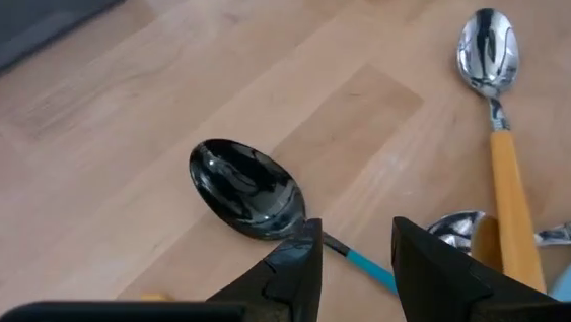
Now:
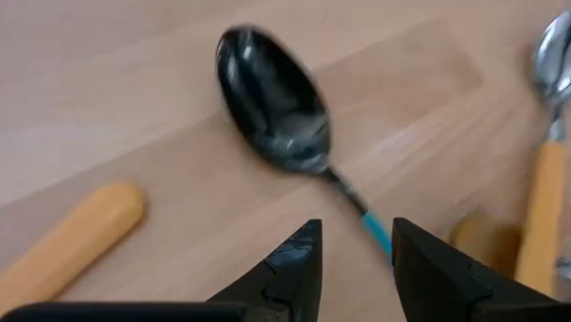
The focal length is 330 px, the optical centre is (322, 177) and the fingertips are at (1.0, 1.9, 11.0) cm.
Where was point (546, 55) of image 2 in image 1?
[468, 59]
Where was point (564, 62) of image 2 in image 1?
[484, 61]
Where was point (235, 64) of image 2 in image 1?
[205, 175]
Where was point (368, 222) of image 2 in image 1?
[353, 262]
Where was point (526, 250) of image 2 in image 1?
[505, 236]
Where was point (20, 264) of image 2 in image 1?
out of view
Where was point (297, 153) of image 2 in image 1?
[274, 224]
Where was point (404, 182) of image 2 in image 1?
[377, 213]
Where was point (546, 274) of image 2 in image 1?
[532, 256]
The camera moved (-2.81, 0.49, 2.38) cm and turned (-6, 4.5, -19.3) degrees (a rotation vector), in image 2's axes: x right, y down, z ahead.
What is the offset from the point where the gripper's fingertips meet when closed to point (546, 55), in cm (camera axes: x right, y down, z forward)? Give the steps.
Same point in image 1: (468, 59)
Lens distortion: small
Corrected for the turn = (468, 59) rotated by (6, -4.5, 19.3) degrees = (479, 76)
Disparity in x = 479 - 546 = -67 px
Pixels from centre = 479 - 322 = 157 px
Depth = (focal length * move right - pixels from centre * move ahead) / disparity = (330 * (-2.81) - 157 * 2.38) / (-67) = (-927.3 - 373.66) / (-67) = -1300.96 / (-67) = 19.4 cm
Right of the camera ≈ 13.4 cm
Down from the camera ≈ -7.3 cm
From the fingertips = (right, down, depth) - fingertips = (13.4, -7.3, 19.4) - (1.0, 1.9, 11.0) = (12.4, -9.2, 8.4) cm
Between the fingers? no
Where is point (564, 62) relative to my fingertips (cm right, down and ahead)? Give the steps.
Same point in image 1: (484, 61)
Lens distortion: small
Corrected for the turn = (484, 61) rotated by (6, -4.5, 19.3) degrees = (492, 83)
Disparity in x = 492 - 564 = -72 px
Pixels from centre = 492 - 322 = 170 px
Depth = (focal length * move right - pixels from centre * move ahead) / disparity = (330 * (-2.81) - 170 * 2.38) / (-72) = (-927.3 - 404.6) / (-72) = -1331.9 / (-72) = 18.5 cm
Right of the camera ≈ 13.8 cm
Down from the camera ≈ -6.6 cm
From the fingertips = (right, down, depth) - fingertips = (13.8, -6.6, 18.5) - (1.0, 1.9, 11.0) = (12.8, -8.5, 7.5) cm
Between the fingers? no
